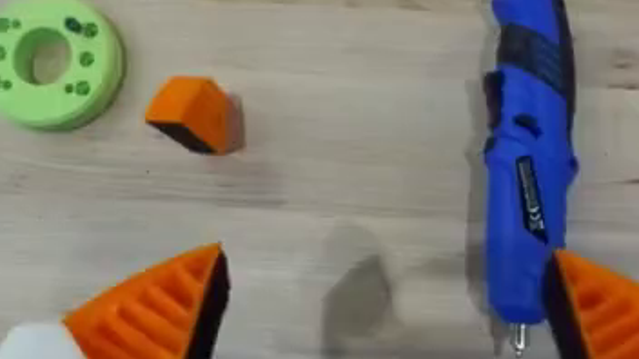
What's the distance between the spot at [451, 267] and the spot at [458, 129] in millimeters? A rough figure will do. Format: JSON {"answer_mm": 89}
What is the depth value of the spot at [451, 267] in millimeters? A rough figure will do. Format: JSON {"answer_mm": 410}
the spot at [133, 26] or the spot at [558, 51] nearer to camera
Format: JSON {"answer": "spot at [558, 51]"}
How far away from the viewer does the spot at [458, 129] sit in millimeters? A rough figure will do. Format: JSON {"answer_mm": 424}
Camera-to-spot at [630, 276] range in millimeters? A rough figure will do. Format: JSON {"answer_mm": 395}
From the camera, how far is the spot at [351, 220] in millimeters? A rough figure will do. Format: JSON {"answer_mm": 423}
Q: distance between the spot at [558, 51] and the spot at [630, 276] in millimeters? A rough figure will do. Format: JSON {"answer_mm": 145}
